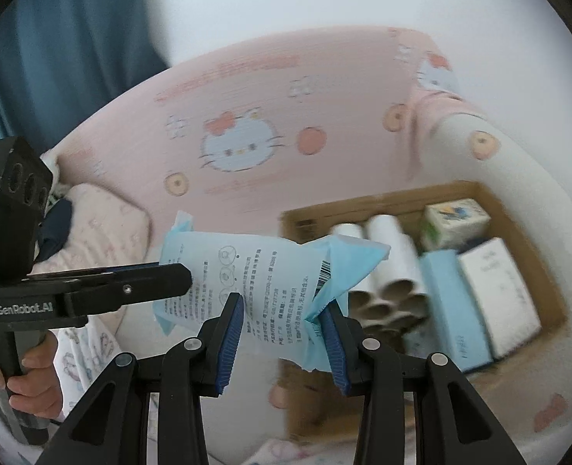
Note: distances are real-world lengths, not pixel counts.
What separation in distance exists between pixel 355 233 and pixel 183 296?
0.664 feet

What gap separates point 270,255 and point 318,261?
0.03 meters

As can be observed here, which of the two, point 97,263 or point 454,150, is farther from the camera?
point 97,263

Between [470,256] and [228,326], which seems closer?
[228,326]

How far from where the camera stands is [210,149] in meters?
0.53

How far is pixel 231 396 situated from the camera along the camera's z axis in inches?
11.07

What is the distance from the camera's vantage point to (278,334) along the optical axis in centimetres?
12.4

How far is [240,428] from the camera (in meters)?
0.24

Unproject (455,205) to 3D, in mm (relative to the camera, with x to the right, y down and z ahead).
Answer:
(233, -38, 265)

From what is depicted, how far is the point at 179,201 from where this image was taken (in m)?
0.60

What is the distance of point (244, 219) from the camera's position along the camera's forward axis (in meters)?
0.53

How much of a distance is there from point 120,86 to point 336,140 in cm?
56.1

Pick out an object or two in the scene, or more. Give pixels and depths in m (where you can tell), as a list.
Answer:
- pack [245,262]: 0.133 m
- dark blue curtain [64,52]
- box [392,199]: 0.276 m
- printed cube carton [455,214]: 0.254 m
- pillow [94,222]: 0.481 m

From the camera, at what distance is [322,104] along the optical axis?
0.47m

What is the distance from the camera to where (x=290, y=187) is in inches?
23.45

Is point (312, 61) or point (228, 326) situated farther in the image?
point (312, 61)

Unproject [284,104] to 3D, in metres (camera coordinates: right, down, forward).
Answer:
(-0.002, -0.285, 0.476)

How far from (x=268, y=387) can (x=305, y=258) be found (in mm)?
268
